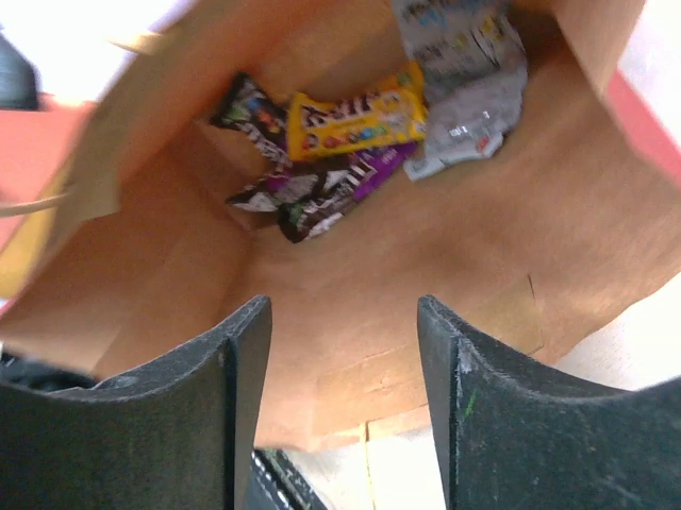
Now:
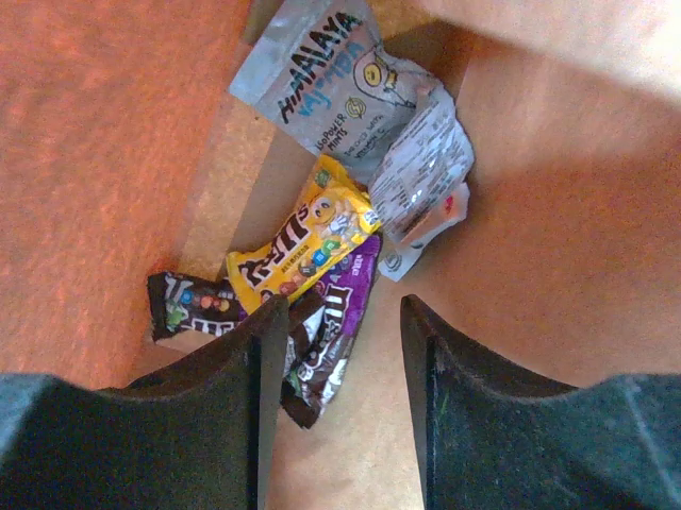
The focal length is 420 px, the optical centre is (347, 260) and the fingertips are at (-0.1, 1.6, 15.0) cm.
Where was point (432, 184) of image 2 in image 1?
[477, 127]
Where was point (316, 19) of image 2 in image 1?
out of view
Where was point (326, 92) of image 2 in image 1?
[446, 17]
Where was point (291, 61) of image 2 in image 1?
out of view
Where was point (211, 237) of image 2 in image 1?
[293, 71]
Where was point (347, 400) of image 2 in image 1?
[327, 241]
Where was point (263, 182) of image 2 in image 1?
[358, 54]
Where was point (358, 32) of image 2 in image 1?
out of view
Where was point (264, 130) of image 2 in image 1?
[385, 15]
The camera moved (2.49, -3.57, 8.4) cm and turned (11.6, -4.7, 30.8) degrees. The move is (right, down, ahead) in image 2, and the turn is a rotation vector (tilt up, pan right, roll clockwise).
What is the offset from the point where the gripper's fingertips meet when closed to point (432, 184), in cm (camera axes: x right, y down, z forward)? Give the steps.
Match in image 1: (477, 127)
Lens distortion: small, but the shift is too small to rely on once the turn is undone
Depth by eye ~ 22.7 cm
Right of the camera = (x - centre x) * depth / focal length = (432 - 347) * 22.7 / 420 = 4.6 cm
Down from the camera = (y - centre y) * depth / focal length = (184 - 260) * 22.7 / 420 = -4.1 cm
Offset = (right, down, depth) - fingertips = (4.6, -4.1, 22.7) - (-0.1, 1.6, 15.0) = (4.7, -5.7, 7.7) cm
Between the fingers? no
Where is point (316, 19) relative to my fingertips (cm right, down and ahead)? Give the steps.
Match in image 1: out of view, so can't triangulate
Depth by eye ~ 22.9 cm
Right of the camera ~ -1.7 cm
Down from the camera ~ -13.3 cm
Offset = (right, down, depth) - fingertips = (-1.7, -13.3, 22.9) - (-0.1, 1.6, 15.0) = (-1.6, -14.9, 7.9) cm
Between the fingers? no
